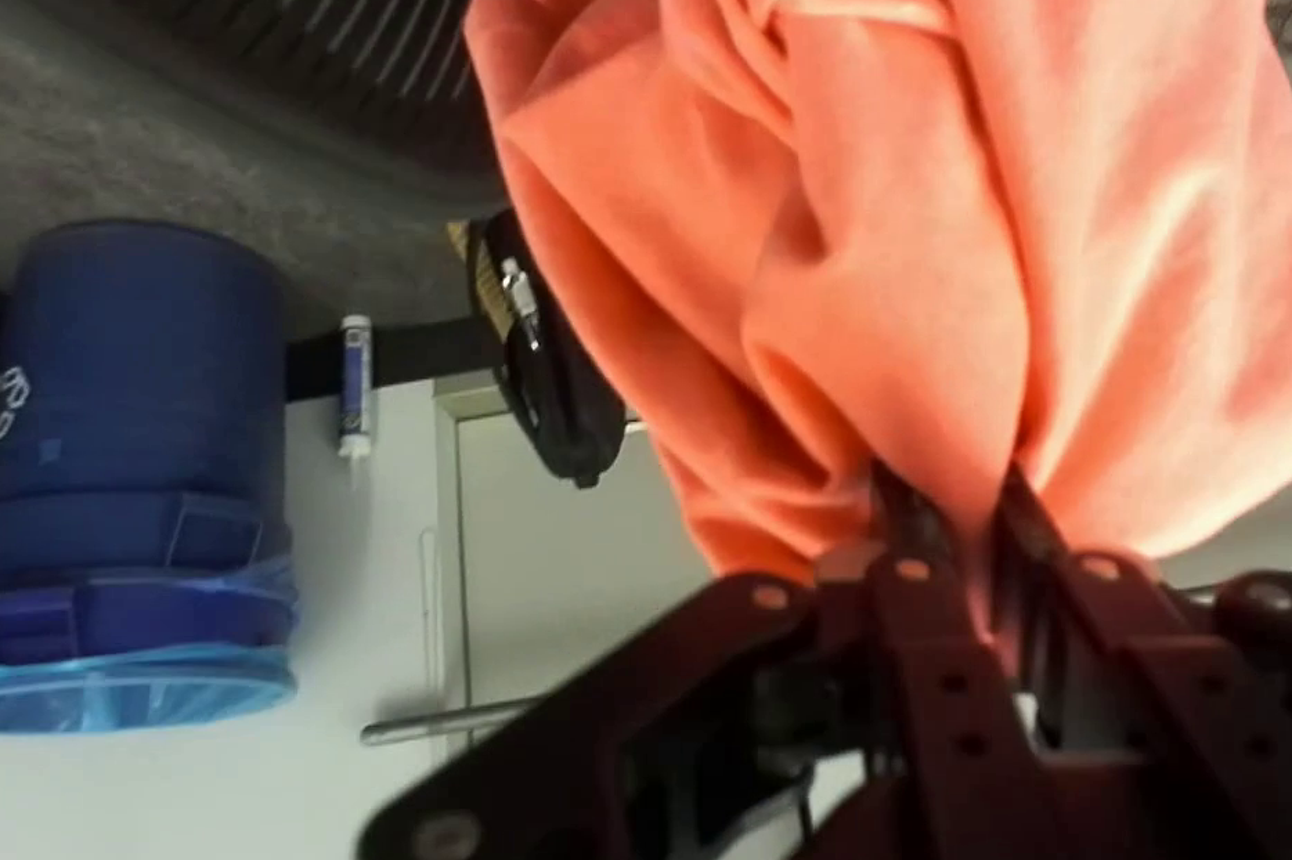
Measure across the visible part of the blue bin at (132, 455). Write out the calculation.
Actual span: about 99.9 cm
Edges: (100, 221), (100, 730)
Apparent span = 730 - 221 = 509 px
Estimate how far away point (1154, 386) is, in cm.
16.9
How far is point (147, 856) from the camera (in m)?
1.95
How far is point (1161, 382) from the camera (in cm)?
16.9
